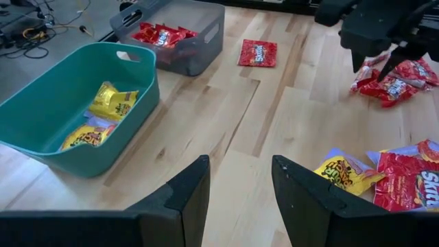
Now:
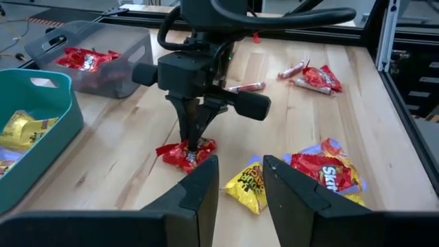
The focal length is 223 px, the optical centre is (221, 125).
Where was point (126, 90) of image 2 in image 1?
[197, 68]
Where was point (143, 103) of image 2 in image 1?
[213, 82]
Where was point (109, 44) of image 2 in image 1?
[177, 20]
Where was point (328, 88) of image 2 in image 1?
[422, 82]
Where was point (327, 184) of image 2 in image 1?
[427, 192]
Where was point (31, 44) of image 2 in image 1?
[115, 18]
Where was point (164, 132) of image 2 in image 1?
[238, 114]
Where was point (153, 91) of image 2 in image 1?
[224, 71]
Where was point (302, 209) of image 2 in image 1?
on the gripper
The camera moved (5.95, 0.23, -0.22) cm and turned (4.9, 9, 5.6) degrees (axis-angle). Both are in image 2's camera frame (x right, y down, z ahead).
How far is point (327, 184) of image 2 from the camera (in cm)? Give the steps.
Match in image 1: (427, 192)
Lens distortion: small
Corrected for the turn = (427, 192) rotated by (-4.9, -9, -5.6) degrees = (379, 187)
Shift in x = 379 − 327 = 52 px
Pixels from centre = 379 − 221 = 158 px
Depth = (focal length × move right − pixels from centre × move ahead) ÷ shift = (223 × 5.95 − 158 × (-0.22)) ÷ 52 = (1326.85 − (-34.76)) ÷ 52 = 1361.61 ÷ 52 = 26.2 cm
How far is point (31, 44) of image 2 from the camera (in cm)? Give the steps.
Match in image 1: (115, 18)
Lens distortion: small
Corrected for the turn = (115, 18) rotated by (-4.9, -9, -5.6) degrees = (63, 45)
Shift in x = 63 − 31 = 32 px
Pixels from centre = 63 − 221 = -158 px
Depth = (focal length × move right − pixels from centre × move ahead) ÷ shift = (223 × 5.95 − (-158) × (-0.22)) ÷ 32 = (1326.85 − 34.76) ÷ 32 = 1292.09 ÷ 32 = 40.4 cm
